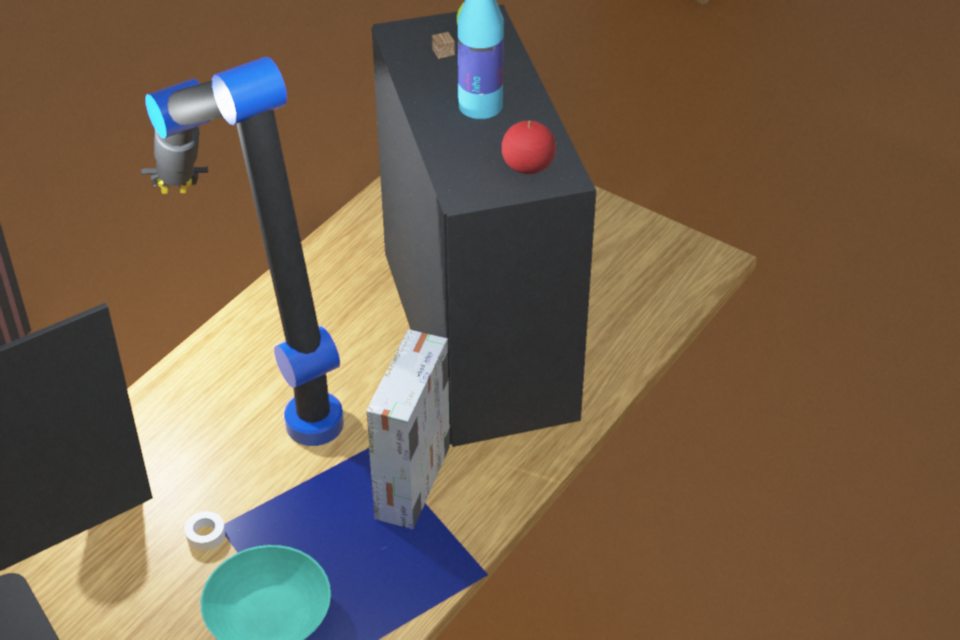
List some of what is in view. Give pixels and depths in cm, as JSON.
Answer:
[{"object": "box", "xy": [409, 428], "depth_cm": 203.3}]

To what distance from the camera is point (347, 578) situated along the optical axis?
2.12 m

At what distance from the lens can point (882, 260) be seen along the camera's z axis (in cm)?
349.8

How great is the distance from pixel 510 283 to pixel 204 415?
21.65 inches

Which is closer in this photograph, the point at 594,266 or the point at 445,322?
the point at 445,322

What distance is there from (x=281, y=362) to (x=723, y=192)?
5.683 ft

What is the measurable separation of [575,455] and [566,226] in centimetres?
39.8

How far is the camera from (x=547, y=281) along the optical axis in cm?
209.8

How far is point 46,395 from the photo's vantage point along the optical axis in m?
1.84

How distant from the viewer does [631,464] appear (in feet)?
10.10

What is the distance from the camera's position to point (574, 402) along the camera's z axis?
228.7 centimetres

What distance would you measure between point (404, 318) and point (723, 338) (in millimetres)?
1064

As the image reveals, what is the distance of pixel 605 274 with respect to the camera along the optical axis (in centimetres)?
254.7

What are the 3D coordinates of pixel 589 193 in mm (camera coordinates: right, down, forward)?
(141, -163, 2007)

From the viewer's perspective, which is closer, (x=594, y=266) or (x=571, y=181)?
(x=571, y=181)

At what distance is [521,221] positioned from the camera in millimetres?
2009

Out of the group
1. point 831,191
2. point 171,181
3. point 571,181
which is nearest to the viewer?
point 571,181

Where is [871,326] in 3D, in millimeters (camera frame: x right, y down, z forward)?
(841, 14, 3350)
